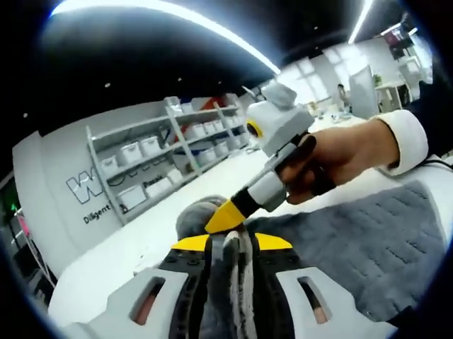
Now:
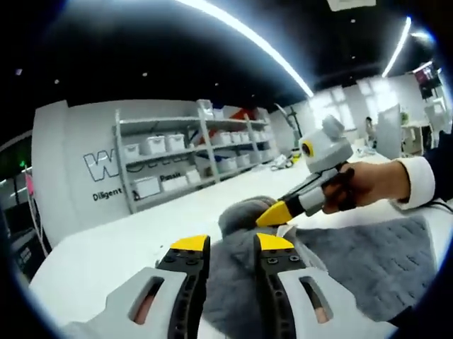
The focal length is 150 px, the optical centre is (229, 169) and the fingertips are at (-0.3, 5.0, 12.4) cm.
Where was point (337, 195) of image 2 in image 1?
[303, 177]
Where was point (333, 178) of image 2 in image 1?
[289, 156]
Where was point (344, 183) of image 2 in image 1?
[308, 160]
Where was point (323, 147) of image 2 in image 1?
[271, 122]
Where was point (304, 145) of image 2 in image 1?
[249, 125]
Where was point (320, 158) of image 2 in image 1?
[271, 135]
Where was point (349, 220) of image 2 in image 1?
[326, 198]
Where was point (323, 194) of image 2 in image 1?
[280, 180]
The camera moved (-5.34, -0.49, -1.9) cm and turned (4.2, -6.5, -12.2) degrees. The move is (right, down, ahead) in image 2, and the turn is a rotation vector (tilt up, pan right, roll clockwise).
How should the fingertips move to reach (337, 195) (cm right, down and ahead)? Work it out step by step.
In image 1: (303, 177)
Lens distortion: too large to triangulate
Depth ≈ 18.2 cm
Right of the camera ≈ 16.5 cm
Down from the camera ≈ 4.1 cm
Offset = (right, down, depth) - fingertips = (16.5, 4.1, 18.2) - (-0.3, 5.0, 12.4) = (16.8, -0.9, 5.8) cm
Would the fingertips close on that exact spot? no
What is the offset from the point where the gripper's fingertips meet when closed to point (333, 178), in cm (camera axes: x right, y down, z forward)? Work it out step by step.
In image 1: (289, 156)
Lens distortion: too large to triangulate
Depth ≈ 17.1 cm
Right of the camera ≈ 14.3 cm
Down from the camera ≈ 1.3 cm
Offset = (right, down, depth) - fingertips = (14.3, 1.3, 17.1) - (-0.3, 5.0, 12.4) = (14.6, -3.7, 4.7) cm
Would the fingertips close on that exact spot? no
